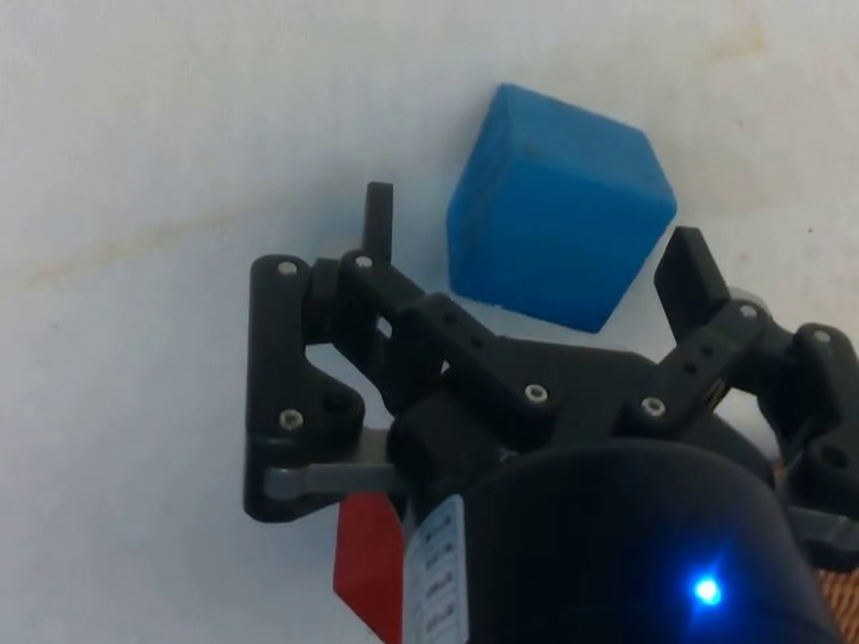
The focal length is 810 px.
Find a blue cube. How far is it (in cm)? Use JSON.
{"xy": [561, 204], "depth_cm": 22.0}
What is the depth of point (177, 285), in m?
0.296
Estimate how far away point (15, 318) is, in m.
0.304
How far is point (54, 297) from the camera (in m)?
0.299
